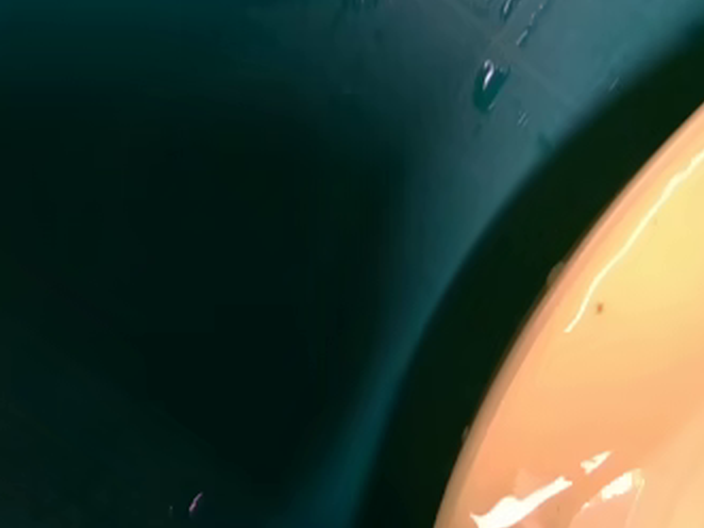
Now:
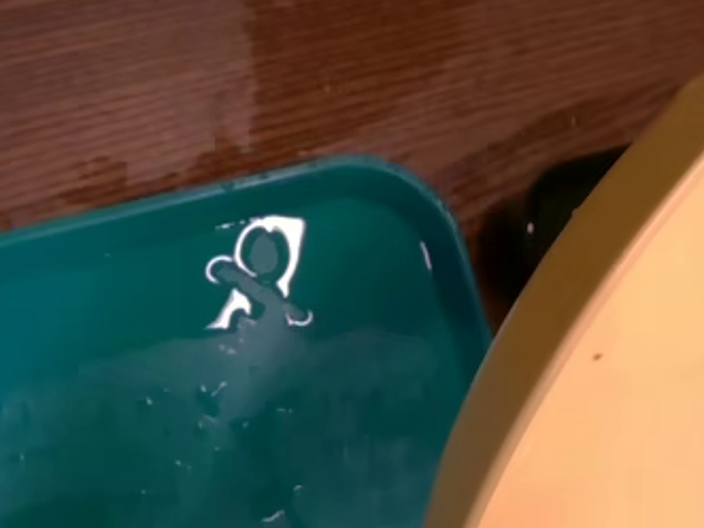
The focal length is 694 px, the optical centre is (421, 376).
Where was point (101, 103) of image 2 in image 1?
out of view
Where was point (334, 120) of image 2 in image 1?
out of view
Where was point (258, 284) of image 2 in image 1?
out of view
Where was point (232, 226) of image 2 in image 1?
out of view
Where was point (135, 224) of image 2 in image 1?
out of view
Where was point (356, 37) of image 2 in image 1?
out of view
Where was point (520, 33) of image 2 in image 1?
out of view
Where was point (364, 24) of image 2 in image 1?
out of view
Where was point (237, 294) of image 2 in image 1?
out of view
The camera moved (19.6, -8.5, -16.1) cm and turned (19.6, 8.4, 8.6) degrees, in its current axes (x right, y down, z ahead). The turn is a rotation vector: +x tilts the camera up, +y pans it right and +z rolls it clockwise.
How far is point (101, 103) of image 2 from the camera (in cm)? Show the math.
Match in image 1: out of view, so can't triangulate
Depth ≈ 27.1 cm
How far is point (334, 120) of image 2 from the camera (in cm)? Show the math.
Match in image 1: out of view, so can't triangulate
Depth ≈ 30.0 cm
